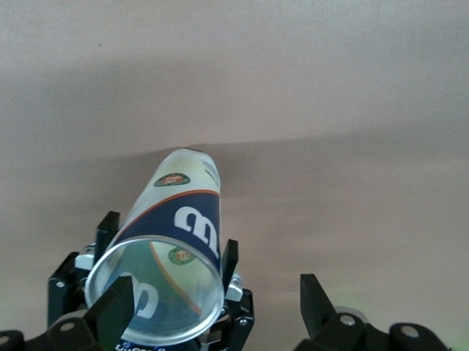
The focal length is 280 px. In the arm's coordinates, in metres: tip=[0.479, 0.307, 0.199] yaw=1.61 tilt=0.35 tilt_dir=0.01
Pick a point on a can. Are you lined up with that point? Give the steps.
Can: at (174, 305)
Going straight down, the gripper lands at: (218, 267)
Gap right in the picture ≈ -0.030 m
Gap up in the picture ≈ -0.035 m
Picture right, in the arm's axes = (cos(yaw), sin(yaw)) = (cos(1.61), sin(1.61)) = (-0.039, 0.999)
Picture up, in the arm's axes = (-sin(yaw), cos(yaw)) = (-0.999, -0.039)
Move = gap right * picture right + gap up * picture up = -0.030 * (-0.039, 0.999) + (-0.035) * (-0.999, -0.039) = (0.036, -0.029) m
Goal = tip + move = (0.479, 0.307) + (0.036, -0.029) = (0.515, 0.278) m
Distance to move = sqrt(0.036^2 + (-0.029)^2) = 0.046 m
Lined up (within 0.02 m)? 0.046 >= 0.02, so no
